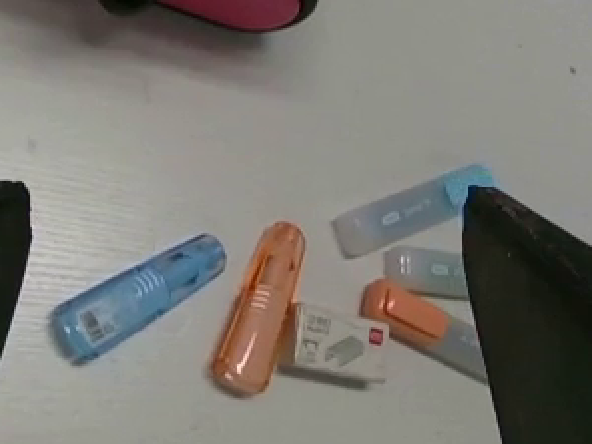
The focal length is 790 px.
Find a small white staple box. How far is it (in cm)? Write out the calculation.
Position in the image: (331, 345)
Edges: (331, 374), (343, 316)
Apparent size = √((343 − 331)² + (374 − 316)²) = 59 px
Real size ≈ 2.8 cm
Depth = focal length × real size / apparent size = 790 × 2.8 / 59 = 37.5 cm
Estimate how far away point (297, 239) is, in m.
0.394
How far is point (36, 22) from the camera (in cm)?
36.9
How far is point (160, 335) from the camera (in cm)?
35.1
